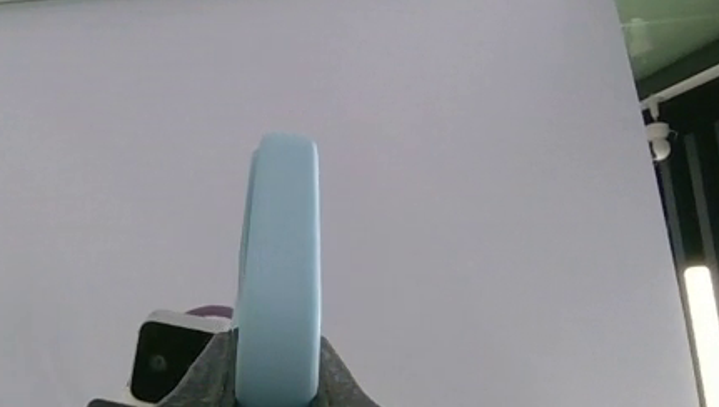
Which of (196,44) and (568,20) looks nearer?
(196,44)

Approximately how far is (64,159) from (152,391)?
24.02 inches

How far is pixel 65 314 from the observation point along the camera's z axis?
32.42 inches

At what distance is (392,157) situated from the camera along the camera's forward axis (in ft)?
3.07

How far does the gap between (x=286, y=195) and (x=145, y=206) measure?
78.0cm

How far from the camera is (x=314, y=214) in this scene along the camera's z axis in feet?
0.41

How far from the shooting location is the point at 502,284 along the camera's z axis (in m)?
0.93

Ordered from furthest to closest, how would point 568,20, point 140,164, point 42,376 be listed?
point 568,20
point 140,164
point 42,376

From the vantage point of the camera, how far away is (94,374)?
81.9 cm

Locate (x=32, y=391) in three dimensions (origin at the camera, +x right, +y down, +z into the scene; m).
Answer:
(-0.388, 0.222, 0.801)

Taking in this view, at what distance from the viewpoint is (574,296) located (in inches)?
37.38

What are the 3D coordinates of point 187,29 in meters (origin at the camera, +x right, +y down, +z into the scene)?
(-0.220, -0.220, 0.909)

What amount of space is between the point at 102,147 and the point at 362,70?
34.4 cm

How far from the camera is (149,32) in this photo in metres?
0.90

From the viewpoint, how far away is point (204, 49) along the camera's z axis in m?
0.91

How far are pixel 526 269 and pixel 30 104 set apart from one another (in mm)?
656

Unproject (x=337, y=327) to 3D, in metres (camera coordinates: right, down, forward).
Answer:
(-0.029, 0.155, 0.884)

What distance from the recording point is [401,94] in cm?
95.1

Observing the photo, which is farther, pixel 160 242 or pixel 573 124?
pixel 573 124

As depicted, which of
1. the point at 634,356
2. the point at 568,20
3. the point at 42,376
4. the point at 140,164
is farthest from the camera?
the point at 568,20

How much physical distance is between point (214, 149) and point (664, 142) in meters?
2.28

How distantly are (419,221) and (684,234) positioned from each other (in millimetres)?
2106
